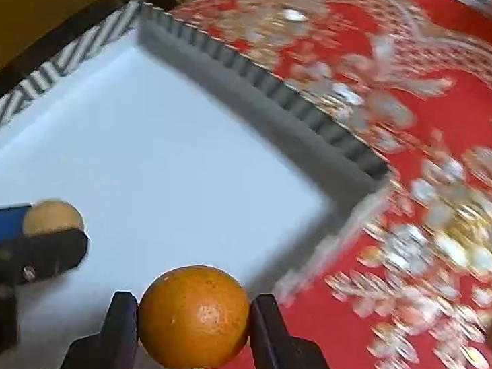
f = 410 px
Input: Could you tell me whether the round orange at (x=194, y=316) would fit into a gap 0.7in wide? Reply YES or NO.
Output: NO
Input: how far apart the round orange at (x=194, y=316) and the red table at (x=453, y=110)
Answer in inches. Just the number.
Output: 8.2
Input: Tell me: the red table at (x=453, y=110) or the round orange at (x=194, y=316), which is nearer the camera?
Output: round orange
